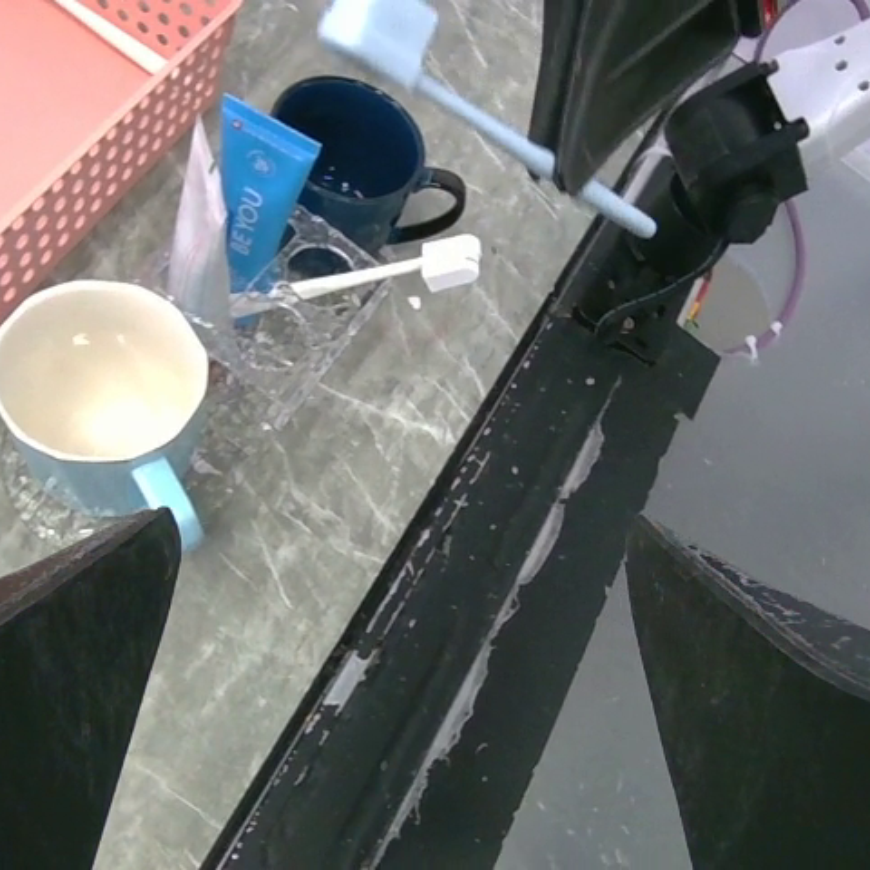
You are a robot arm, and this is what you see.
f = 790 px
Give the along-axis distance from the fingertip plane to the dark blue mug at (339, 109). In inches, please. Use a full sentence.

To be level with the dark blue mug at (339, 109), the gripper must still advance 14.4 in.

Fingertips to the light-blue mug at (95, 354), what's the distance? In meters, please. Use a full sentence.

Measured at the fingertips, my distance to the light-blue mug at (95, 354) is 0.254 m.

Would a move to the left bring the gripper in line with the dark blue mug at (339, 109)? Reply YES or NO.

YES.

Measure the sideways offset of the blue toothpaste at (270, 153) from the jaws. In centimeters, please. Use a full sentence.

To line the gripper up with the blue toothpaste at (270, 153), it needs to move 6.7 cm to the left.

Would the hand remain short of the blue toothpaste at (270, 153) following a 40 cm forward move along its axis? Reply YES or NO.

NO.

